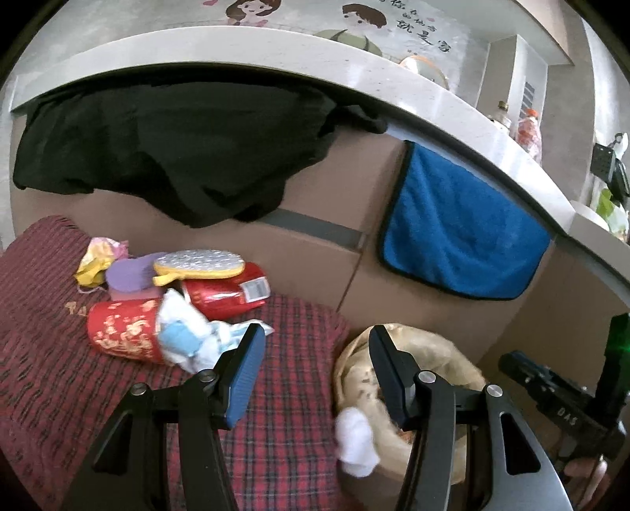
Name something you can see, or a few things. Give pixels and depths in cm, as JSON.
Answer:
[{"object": "yellow-silver wrapper", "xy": [197, 265], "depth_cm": 22.6}, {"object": "red plaid-covered seat", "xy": [276, 452], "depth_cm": 15.6}, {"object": "white tissue", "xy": [354, 436], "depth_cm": 18.4}, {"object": "red paper cup", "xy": [122, 332], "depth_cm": 14.6}, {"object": "black cloth", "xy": [169, 146], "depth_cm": 19.8}, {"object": "red can", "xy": [225, 291], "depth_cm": 24.5}]

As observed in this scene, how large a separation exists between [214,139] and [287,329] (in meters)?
0.23

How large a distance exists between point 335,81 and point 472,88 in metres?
0.88

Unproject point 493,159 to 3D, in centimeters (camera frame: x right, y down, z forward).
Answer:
(22.8, -13.7, 22.8)

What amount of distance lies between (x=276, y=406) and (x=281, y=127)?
26.8 cm

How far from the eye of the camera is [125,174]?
21.6 centimetres

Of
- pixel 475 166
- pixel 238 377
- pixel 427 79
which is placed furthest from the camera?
pixel 475 166

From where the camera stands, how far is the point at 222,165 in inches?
8.70

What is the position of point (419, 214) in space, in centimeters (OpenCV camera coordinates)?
(12.6, -6.2, 27.3)

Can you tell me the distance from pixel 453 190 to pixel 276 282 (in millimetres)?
271

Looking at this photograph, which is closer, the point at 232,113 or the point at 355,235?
the point at 232,113

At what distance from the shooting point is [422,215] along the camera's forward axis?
273mm

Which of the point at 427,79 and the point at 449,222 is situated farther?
the point at 449,222

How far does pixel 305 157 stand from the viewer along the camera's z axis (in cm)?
21.3

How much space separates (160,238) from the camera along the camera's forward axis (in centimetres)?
29.8

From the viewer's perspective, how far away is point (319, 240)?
311 mm

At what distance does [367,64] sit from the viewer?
183 millimetres

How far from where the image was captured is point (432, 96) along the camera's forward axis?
196mm
